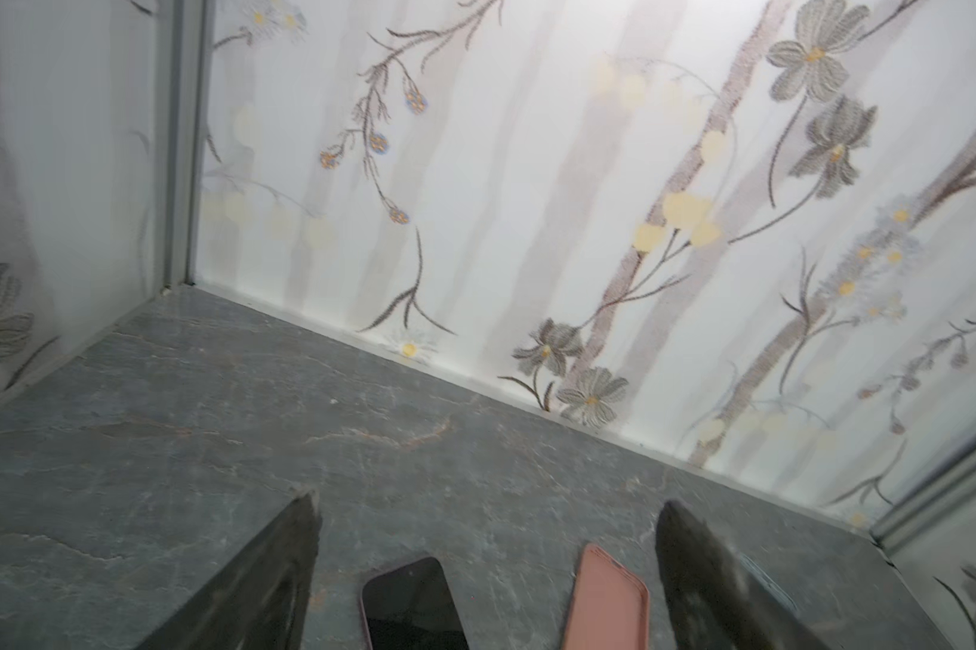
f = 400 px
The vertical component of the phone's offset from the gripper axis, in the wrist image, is 262 millimetres down.
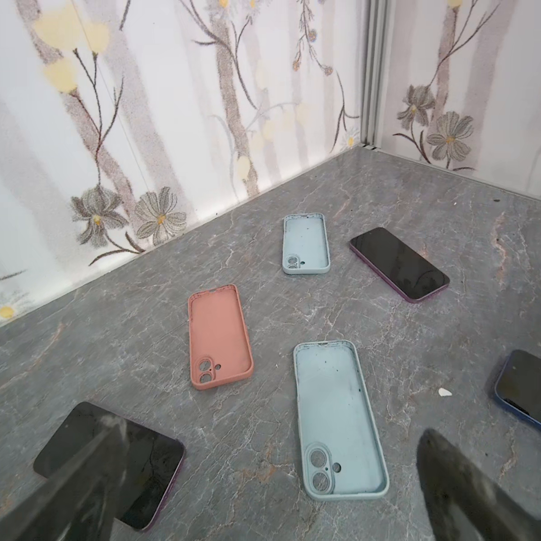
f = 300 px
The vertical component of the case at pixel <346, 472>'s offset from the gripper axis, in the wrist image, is 192 millimetres down.
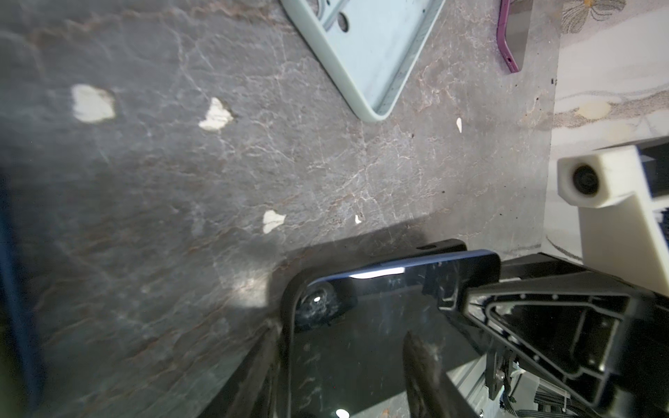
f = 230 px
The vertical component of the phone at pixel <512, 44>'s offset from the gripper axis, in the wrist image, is 121 millimetres up.
